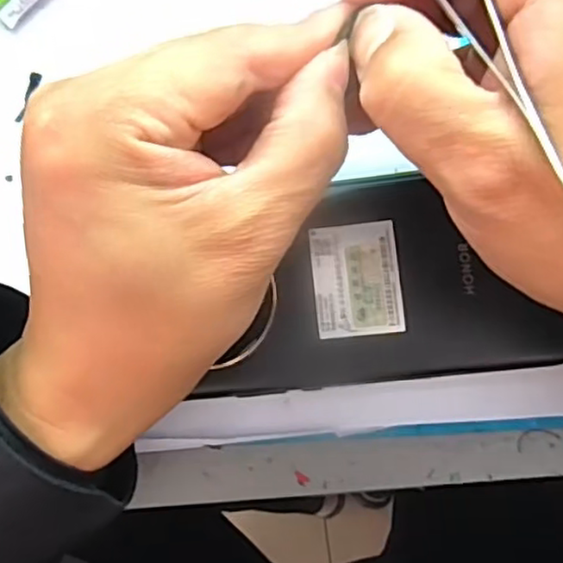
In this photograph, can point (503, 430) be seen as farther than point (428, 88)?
Yes

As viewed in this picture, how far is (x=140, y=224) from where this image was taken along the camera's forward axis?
0.494 ft

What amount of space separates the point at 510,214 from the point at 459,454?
0.407 feet

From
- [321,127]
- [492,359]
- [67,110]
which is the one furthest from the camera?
[492,359]

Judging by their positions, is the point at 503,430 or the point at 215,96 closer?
the point at 215,96

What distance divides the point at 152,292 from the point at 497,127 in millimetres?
87

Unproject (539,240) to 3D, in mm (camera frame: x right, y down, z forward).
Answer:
(58, -9, 159)

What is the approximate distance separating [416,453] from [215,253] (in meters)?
0.134

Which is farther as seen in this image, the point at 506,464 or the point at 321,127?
the point at 506,464

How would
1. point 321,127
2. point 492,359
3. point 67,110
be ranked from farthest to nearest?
point 492,359 > point 321,127 > point 67,110

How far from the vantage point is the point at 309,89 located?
167mm

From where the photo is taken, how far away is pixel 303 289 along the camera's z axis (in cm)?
24.5

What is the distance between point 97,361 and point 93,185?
0.046 metres

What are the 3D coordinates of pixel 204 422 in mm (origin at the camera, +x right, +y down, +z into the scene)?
(-30, 53, 246)

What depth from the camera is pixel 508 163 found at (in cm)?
15.3

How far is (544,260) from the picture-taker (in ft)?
0.532

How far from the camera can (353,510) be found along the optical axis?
3.173 ft

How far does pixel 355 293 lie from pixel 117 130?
0.125 metres

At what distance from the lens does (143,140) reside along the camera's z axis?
0.146m

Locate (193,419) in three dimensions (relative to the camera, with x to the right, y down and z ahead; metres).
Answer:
(-0.034, 0.052, 0.246)

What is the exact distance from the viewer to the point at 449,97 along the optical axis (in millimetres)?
155

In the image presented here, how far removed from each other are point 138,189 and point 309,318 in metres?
0.111

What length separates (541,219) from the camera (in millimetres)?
157
